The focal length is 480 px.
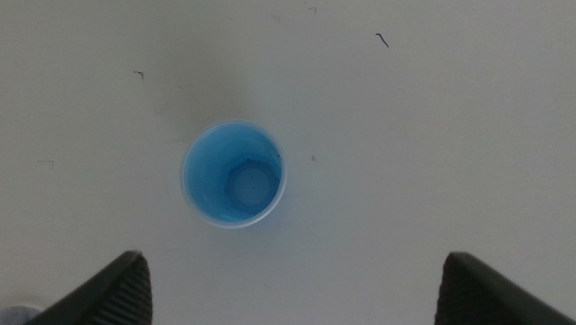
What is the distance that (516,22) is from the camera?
0.396 metres

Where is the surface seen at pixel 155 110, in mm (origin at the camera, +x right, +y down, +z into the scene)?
(-115, -45, 412)

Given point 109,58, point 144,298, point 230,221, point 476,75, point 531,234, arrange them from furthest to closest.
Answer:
point 109,58 → point 476,75 → point 531,234 → point 230,221 → point 144,298

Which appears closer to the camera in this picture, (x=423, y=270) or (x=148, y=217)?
(x=423, y=270)

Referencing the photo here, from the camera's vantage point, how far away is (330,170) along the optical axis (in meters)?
0.387

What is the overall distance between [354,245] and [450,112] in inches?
5.09

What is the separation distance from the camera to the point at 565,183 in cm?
36.7

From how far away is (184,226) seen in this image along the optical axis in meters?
0.390

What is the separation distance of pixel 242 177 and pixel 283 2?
0.159 metres

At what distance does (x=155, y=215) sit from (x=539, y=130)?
310 millimetres

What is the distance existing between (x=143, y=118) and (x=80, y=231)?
0.360 ft

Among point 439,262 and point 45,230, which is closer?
point 439,262

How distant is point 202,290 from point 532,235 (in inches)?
9.90

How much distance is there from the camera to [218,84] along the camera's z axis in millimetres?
411

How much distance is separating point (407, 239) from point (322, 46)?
0.173 m

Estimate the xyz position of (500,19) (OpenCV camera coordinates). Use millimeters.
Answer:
(172, -116, 398)

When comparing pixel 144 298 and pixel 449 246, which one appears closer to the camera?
pixel 144 298

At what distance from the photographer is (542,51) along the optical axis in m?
0.389

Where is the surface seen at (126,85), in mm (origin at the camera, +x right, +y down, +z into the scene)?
(-144, -69, 420)

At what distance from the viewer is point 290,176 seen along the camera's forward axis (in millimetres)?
389

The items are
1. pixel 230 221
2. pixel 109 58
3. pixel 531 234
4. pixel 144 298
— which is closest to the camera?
pixel 144 298

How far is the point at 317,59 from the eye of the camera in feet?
1.334

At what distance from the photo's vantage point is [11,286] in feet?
1.296
